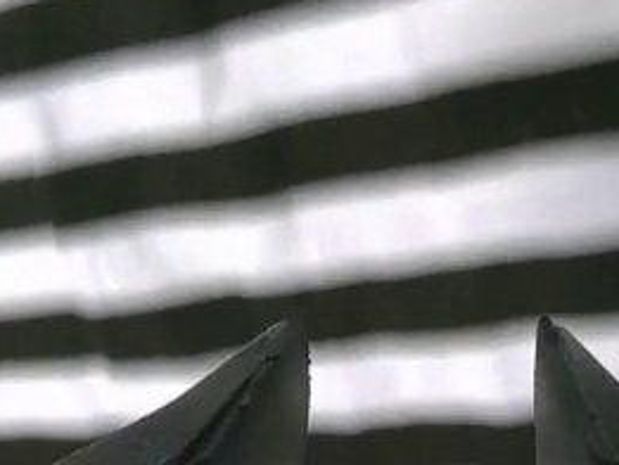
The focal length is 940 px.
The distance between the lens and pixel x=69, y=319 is 261 mm.
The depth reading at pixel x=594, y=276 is 187 mm.
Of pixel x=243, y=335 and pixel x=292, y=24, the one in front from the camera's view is pixel x=292, y=24.
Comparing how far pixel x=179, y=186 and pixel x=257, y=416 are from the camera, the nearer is pixel x=257, y=416.
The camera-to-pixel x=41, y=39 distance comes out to 225 mm.
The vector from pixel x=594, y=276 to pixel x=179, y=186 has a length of 98 mm.
